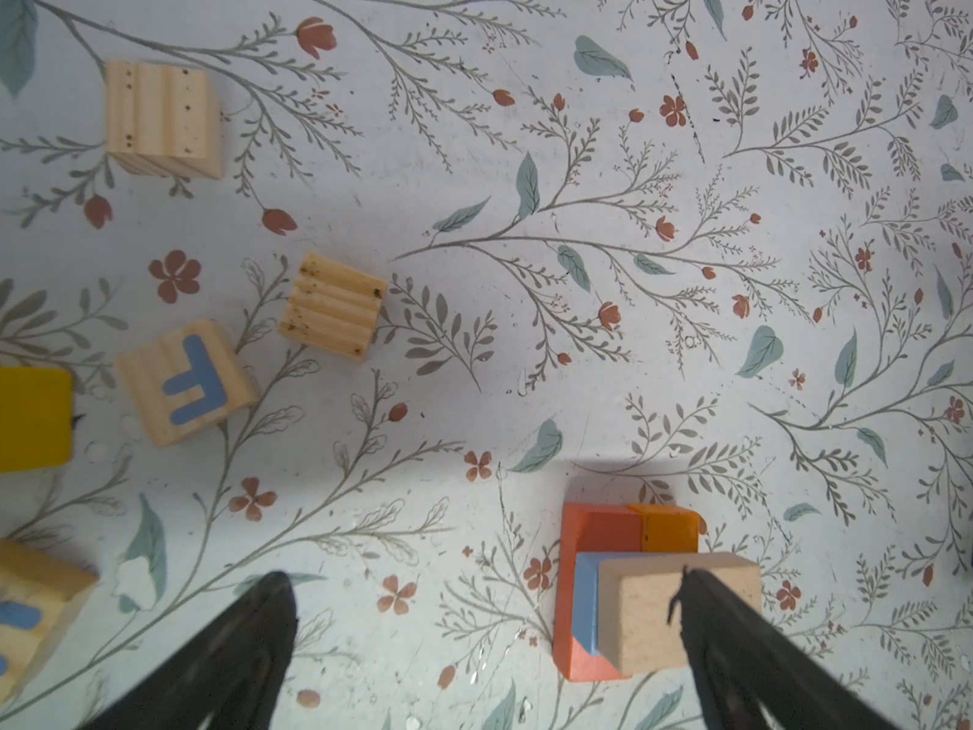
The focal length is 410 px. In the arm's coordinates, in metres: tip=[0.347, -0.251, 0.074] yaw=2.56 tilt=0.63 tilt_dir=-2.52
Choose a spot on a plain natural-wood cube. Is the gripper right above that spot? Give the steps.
Plain natural-wood cube: at (334, 302)
Going straight down, the gripper lands at: (442, 519)
Offset right in the image ≈ -0.041 m
Offset up in the image ≈ 0.076 m
Image right, in the arm's axes = (cos(yaw), sin(yaw)) = (cos(2.56), sin(2.56)) = (-0.836, 0.549)
Image up, in the arm's axes = (-sin(yaw), cos(yaw)) = (-0.549, -0.836)
Move = offset right × image right + offset up × image up = -0.041 × (-0.836, 0.549) + 0.076 × (-0.549, -0.836) = (-0.007, -0.086) m
New position = tip + move = (0.347, -0.251) + (-0.007, -0.086) = (0.340, -0.337) m
Length of the move = √((-0.007)² + (-0.086)²) = 0.086 m
Lined up (within 0.02 m)? 0.086 ≥ 0.02, so no
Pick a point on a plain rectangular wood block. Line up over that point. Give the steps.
Plain rectangular wood block: at (638, 642)
Going straight down, the gripper lands at: (442, 519)
Offset right in the image ≈ 0.057 m
Offset up in the image ≈ -0.030 m
Image right, in the arm's axes = (cos(yaw), sin(yaw)) = (cos(2.56), sin(2.56)) = (-0.836, 0.549)
Image up, in the arm's axes = (-sin(yaw), cos(yaw)) = (-0.549, -0.836)
Move = offset right × image right + offset up × image up = 0.057 × (-0.836, 0.549) + (-0.030) × (-0.549, -0.836) = (-0.031, 0.056) m
New position = tip + move = (0.347, -0.251) + (-0.031, 0.056) = (0.316, -0.195) m
Length of the move = √((-0.031)² + 0.056²) = 0.064 m
Lined up to begin with (within 0.02 m)? 0.064 ≥ 0.02, so no
